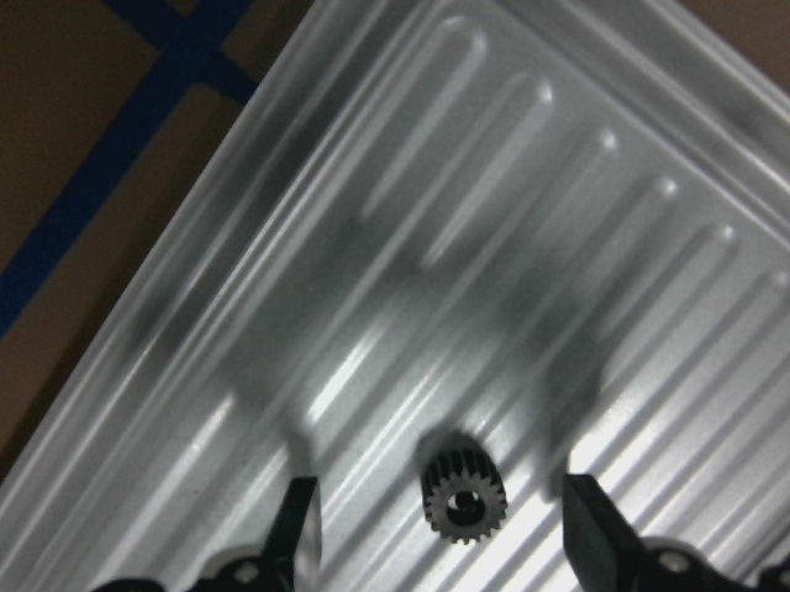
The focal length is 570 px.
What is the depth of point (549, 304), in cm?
14.7
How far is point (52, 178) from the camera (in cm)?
14.3
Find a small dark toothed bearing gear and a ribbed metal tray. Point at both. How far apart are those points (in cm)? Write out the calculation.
Small dark toothed bearing gear: pixel (464, 502), depth: about 14.7 cm
Ribbed metal tray: pixel (495, 221), depth: about 14.3 cm
Offset across the image: about 7.2 cm
Depth offset = 14.7 - 14.3 = 0.4 cm
Total distance = sqrt(offset across the image^2 + depth offset^2) = sqrt(7.2^2 + 0.4^2) = 7.2 cm
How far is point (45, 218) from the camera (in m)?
0.145
